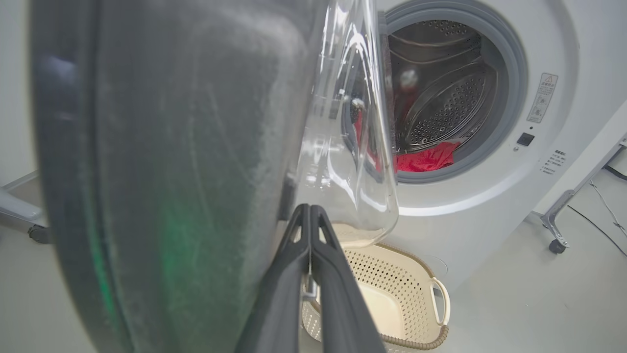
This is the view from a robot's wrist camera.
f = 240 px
**Seen from the camera, which is farther off, the surface at (482, 21) or the surface at (407, 228)?**
The surface at (407, 228)

**Give me the depth of the surface at (568, 51). I need it in cm.**
32.3 cm

**How far are the surface at (482, 21) and the surface at (544, 73) from each other, in cm?**
12.6 cm

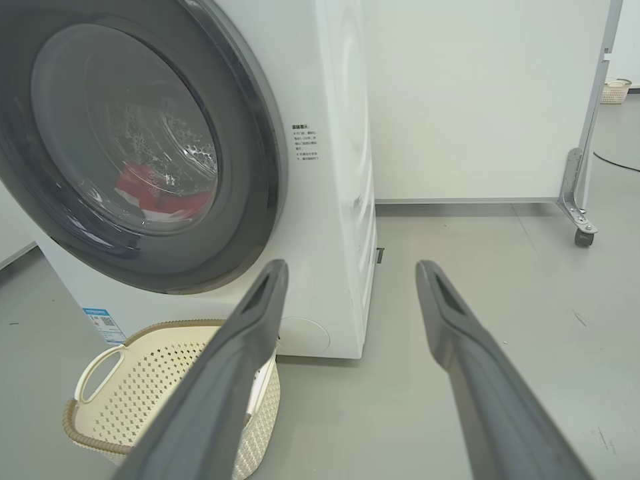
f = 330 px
**Seen from the camera, which is farther off, the surface at (524, 290) or the surface at (348, 189)?**
The surface at (524, 290)

**Give me the depth of the surface at (51, 220). I need it in cm.**
51.8 cm

**How far are the surface at (351, 414) and the surface at (51, 220) from each other, in cm?**
56.5 cm

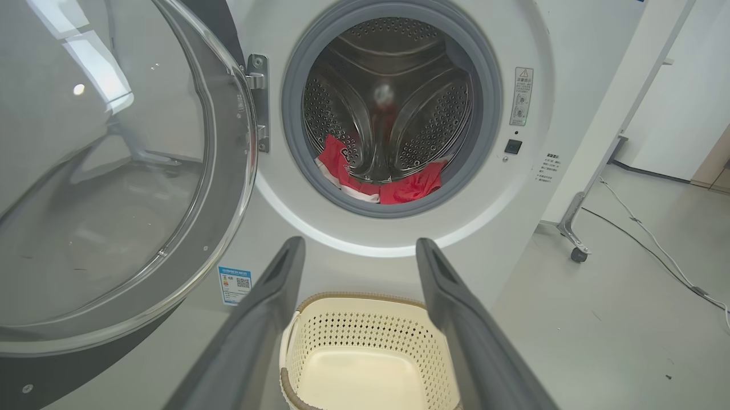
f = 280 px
**Seen from the camera, which is farther off, the surface at (514, 218) or the surface at (676, 197)?**
The surface at (676, 197)

**Give me the depth of the surface at (527, 288). I need it in cm.**
90.0 cm

**How far are the surface at (514, 218) and the surface at (327, 389) from each other, in cm?**
44.0 cm

